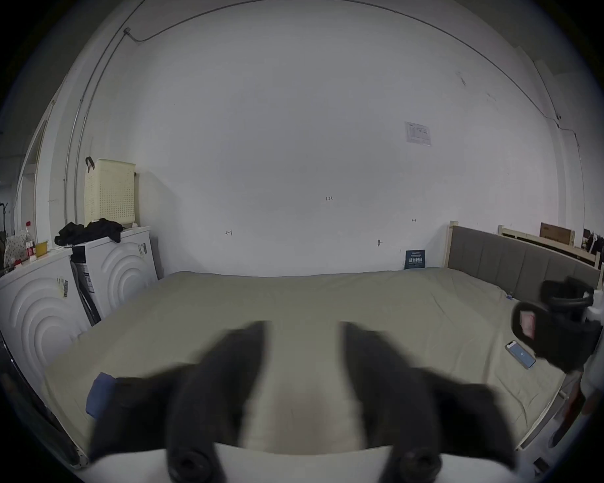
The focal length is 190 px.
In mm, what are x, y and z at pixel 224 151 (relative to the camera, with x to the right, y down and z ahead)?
(-501, -579, 1055)

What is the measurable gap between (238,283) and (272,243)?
32.8cm

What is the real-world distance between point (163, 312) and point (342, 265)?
104.6cm

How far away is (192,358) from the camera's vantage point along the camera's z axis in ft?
1.379

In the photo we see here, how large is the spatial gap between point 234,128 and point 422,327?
1.444m

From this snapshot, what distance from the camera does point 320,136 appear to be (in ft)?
3.428

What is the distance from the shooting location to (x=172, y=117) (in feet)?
3.228

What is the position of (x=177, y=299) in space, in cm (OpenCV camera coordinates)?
(-61.0, 27.8, 75.4)

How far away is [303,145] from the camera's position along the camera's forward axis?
1.056 meters

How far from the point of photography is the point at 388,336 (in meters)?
0.521

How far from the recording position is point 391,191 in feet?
3.646

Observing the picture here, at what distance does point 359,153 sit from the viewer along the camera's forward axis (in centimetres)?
106.5

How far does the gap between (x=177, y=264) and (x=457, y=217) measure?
7.173 ft

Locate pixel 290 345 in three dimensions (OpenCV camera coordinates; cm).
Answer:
(-3.7, 31.6, 51.4)

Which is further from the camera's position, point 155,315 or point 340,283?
point 340,283

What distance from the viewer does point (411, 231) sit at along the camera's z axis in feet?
3.812

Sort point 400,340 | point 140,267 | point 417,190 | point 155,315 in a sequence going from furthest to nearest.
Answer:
point 417,190, point 140,267, point 155,315, point 400,340

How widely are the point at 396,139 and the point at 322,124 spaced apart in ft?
1.669

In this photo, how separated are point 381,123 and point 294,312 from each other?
4.103ft

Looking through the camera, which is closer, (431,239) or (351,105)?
(351,105)

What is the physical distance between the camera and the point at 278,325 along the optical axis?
0.619 metres

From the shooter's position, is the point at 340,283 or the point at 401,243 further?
the point at 401,243

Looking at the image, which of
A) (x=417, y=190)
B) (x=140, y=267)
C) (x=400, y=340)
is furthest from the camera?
(x=417, y=190)
